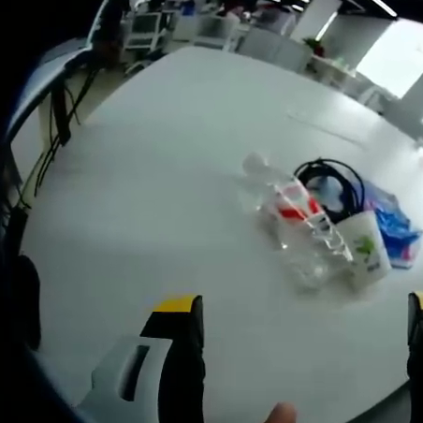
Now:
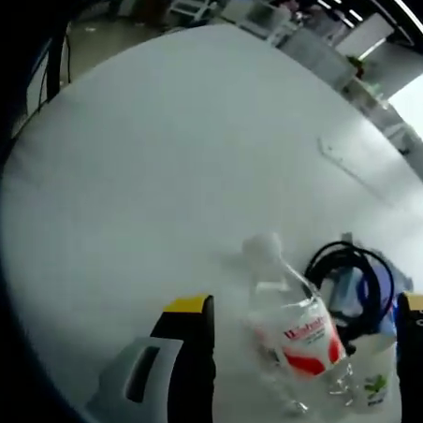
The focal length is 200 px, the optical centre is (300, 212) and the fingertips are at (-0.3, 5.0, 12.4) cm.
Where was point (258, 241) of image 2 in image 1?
[252, 155]
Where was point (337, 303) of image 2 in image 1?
[321, 202]
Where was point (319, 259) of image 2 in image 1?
[299, 174]
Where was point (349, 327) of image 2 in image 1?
[334, 218]
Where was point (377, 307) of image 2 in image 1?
[353, 199]
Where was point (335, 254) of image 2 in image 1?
[310, 165]
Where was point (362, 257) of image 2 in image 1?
[331, 166]
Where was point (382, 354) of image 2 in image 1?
[361, 219]
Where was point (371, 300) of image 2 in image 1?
[346, 194]
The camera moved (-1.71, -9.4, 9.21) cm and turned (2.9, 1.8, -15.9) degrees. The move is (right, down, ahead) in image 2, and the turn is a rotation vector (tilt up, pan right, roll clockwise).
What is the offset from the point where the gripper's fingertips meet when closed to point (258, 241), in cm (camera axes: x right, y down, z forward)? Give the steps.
Match in image 1: (252, 155)
Lens distortion: small
With the camera's turn undone = (252, 155) rotated by (-2.9, -1.8, 15.9) degrees = (262, 154)
Disparity in y = 154 - 241 = -87 px
Pixels from centre = 154 - 212 = -58 px
Depth = (focal length · move down - pixels from centre · move ahead) / disparity = (200 · (-9.4) - (-58) · 9.21) / (-87) = (-1880 - (-534.18)) / (-87) = -1345.82 / (-87) = 15.5 cm
Right of the camera ≈ -3.4 cm
Down from the camera ≈ 2.4 cm
From the fingertips = (right, down, depth) - fingertips = (-3.4, 2.4, 15.5) - (-0.3, 5.0, 12.4) = (-3.1, -2.6, 3.1) cm
Would closing now pinch that exact spot? no
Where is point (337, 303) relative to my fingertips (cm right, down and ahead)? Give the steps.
Match in image 1: (321, 202)
Lens distortion: too large to triangulate
Depth ≈ 20.5 cm
Right of the camera ≈ 4.1 cm
Down from the camera ≈ 10.3 cm
From the fingertips = (right, down, depth) - fingertips = (4.1, 10.3, 20.5) - (-0.3, 5.0, 12.4) = (4.4, 5.3, 8.1) cm
Would closing now pinch that exact spot? no
